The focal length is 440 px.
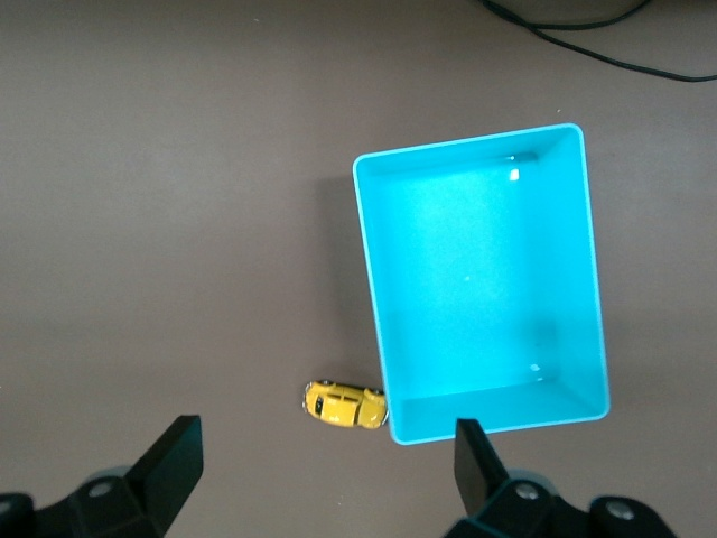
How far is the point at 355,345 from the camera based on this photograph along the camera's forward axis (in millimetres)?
578

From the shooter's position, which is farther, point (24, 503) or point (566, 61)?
point (566, 61)

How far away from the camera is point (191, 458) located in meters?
0.14

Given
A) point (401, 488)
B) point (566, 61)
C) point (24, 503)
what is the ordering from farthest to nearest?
point (401, 488), point (566, 61), point (24, 503)

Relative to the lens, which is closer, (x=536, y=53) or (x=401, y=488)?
(x=536, y=53)

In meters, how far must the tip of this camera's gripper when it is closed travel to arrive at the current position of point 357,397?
0.41

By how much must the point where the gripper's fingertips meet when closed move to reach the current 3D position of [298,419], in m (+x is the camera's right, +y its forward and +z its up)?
(-0.075, 0.427, -0.144)

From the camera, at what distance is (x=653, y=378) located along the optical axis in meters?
0.57

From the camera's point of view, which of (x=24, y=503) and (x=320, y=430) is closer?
(x=24, y=503)

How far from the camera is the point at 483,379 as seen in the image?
57.4cm

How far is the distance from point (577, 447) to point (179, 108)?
69.1cm

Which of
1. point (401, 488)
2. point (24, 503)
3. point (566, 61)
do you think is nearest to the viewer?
point (24, 503)

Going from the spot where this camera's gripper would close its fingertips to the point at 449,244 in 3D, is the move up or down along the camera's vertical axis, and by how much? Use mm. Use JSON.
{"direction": "up", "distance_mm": 93}

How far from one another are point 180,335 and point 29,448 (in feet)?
0.92

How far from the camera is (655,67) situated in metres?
0.53

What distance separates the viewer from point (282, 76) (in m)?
0.55

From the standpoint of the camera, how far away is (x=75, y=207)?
57.0 cm

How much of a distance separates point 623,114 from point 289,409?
0.57 metres

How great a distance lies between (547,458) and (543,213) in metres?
0.33

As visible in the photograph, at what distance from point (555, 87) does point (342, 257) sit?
0.34 metres

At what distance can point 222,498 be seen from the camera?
606 millimetres

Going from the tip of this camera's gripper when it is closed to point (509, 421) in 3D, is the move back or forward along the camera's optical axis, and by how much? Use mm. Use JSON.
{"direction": "forward", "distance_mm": 321}

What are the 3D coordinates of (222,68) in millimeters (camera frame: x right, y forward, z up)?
(-176, 546, 256)

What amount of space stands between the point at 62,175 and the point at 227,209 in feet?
0.74

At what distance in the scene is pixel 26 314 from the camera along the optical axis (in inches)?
23.11

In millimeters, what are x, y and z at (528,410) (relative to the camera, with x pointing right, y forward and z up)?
(194, 501, -163)

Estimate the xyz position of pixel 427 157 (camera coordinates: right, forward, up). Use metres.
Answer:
(0.075, 0.489, 0.128)
